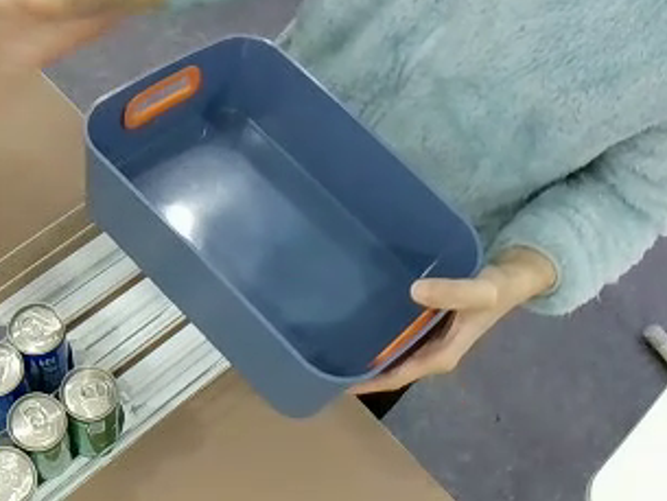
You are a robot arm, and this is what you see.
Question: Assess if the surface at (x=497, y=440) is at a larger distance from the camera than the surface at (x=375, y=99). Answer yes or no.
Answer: Yes.

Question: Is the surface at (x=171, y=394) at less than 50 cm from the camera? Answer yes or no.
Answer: No.

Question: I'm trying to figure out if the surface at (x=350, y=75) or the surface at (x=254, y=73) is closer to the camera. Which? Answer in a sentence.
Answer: Comparing the surface at (x=350, y=75) and the surface at (x=254, y=73), the smaller distance from the camera belongs to the surface at (x=254, y=73).

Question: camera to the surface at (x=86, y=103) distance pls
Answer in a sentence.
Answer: The estimated depth of the surface at (x=86, y=103) from the camera is 204.8 cm.

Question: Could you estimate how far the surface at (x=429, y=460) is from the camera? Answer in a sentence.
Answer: Looking through the camera, the surface at (x=429, y=460) is about 180.2 cm away.

